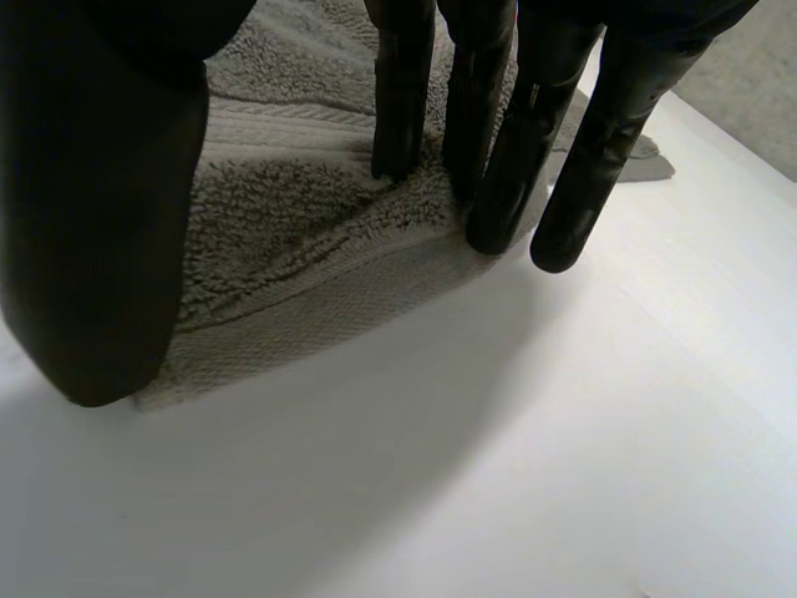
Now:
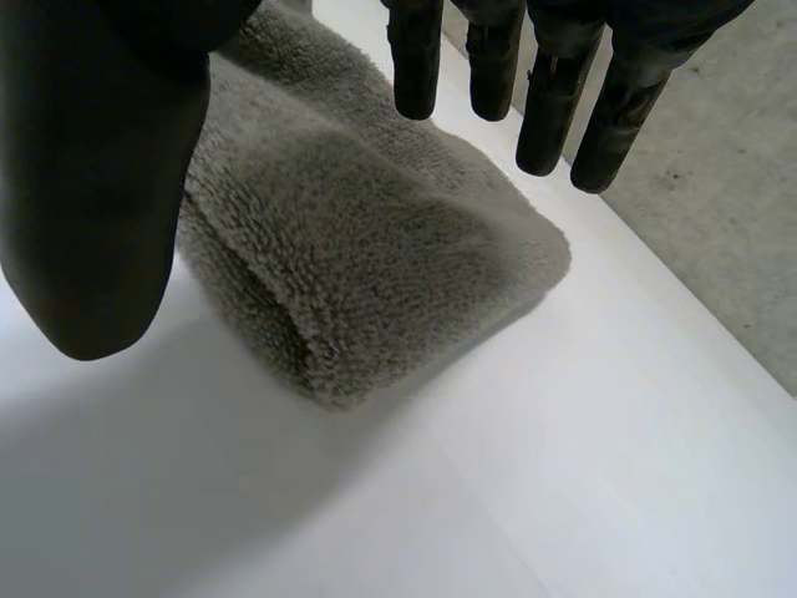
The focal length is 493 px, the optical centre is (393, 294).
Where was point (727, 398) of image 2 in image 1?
[782, 218]
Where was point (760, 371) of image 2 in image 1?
out of view
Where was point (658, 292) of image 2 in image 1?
[704, 139]
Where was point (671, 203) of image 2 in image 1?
[716, 57]
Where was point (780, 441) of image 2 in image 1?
out of view
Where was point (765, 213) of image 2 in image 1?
out of view
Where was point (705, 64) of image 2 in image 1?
out of view
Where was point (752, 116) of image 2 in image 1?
out of view
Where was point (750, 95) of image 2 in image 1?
out of view
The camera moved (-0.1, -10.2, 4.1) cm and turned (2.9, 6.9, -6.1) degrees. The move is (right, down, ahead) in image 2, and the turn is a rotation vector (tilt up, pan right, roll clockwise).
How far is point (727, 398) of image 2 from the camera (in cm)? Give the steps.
Same point in image 1: (782, 218)
Lens distortion: small
Corrected for the turn = (782, 218) rotated by (-2.9, -6.9, 6.1) degrees = (696, 284)
Parallax in y = 284 - 398 = -114 px
Pixels from centre = 284 - 294 = -10 px
Depth = (focal length · move down - pixels from centre · move ahead) / parallax = (493 · (-10.2) - (-10) · 4.1) / (-114) = (-5028.6 - (-41)) / (-114) = -4987.6 / (-114) = 43.8 cm
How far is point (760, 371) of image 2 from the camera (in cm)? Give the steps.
Same point in image 1: out of view, so can't triangulate
Estimated depth ≈ 54.4 cm
